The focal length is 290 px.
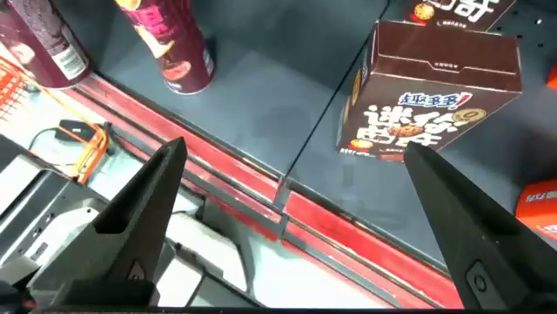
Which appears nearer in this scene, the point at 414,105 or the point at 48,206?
the point at 414,105

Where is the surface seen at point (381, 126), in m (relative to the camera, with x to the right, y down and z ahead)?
(0.089, -0.026, 0.243)

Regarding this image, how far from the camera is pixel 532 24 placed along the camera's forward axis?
0.34 m

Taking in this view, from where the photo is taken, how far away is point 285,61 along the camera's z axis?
350 millimetres

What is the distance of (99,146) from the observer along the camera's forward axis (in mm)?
1216

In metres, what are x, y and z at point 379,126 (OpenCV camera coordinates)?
(0.089, -0.025, 0.245)

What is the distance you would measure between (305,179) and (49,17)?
1.008 feet

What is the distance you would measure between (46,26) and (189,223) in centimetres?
87.2

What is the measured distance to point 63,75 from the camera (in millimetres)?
319

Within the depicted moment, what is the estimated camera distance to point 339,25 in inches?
14.14

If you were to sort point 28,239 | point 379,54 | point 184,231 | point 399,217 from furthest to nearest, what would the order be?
1. point 184,231
2. point 28,239
3. point 399,217
4. point 379,54

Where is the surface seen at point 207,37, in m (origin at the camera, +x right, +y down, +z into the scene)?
(-0.089, -0.151, 0.362)

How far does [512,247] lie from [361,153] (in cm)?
24.0

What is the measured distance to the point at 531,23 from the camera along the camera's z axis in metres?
0.34

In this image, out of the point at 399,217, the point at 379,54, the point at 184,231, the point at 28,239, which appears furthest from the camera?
the point at 184,231

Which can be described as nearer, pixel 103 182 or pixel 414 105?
pixel 414 105

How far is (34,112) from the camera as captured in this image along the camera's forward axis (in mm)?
1366

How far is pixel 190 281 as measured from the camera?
382 millimetres

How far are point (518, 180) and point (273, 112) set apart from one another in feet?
0.93

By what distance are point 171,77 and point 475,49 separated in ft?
0.90

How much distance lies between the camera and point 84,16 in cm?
36.8

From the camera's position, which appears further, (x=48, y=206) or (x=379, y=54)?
(x=48, y=206)

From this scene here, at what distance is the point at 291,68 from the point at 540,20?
0.31 meters
